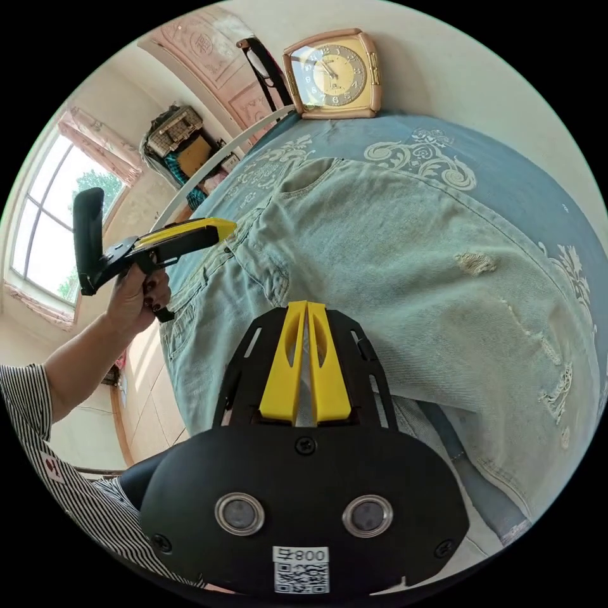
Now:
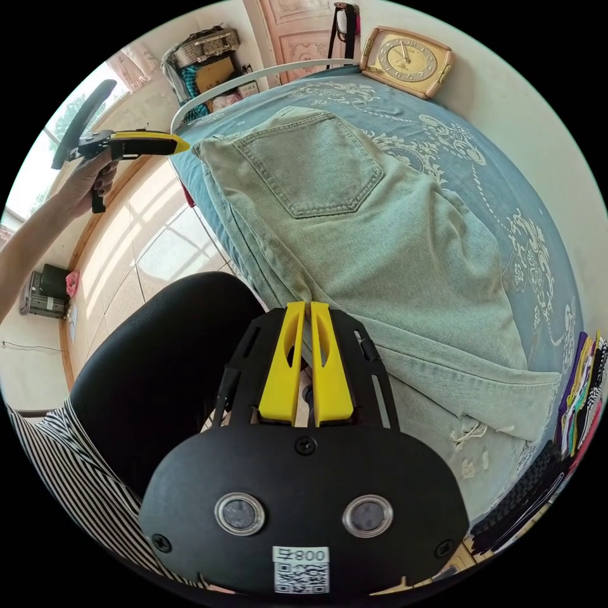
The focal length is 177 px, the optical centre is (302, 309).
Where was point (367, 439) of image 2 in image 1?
on the gripper
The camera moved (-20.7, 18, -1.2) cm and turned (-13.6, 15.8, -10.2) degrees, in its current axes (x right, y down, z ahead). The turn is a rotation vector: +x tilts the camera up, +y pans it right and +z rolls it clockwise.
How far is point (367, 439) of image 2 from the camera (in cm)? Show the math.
Match in image 1: it moves with the camera, so can't triangulate
Depth ≈ 4.5 cm
